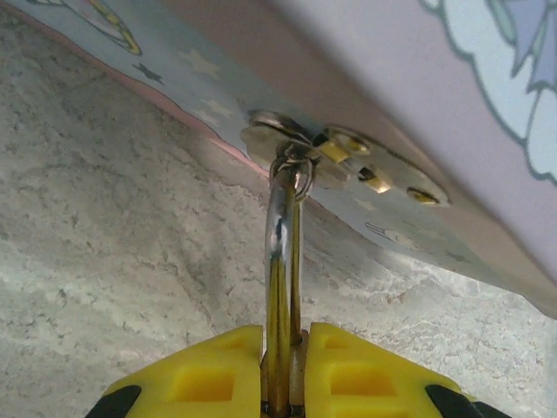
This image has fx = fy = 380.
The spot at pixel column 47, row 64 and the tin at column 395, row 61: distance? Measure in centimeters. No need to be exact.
8 centimeters
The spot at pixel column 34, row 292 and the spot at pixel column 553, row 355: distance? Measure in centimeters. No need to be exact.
30 centimeters
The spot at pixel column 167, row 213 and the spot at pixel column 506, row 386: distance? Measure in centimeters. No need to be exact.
23 centimeters
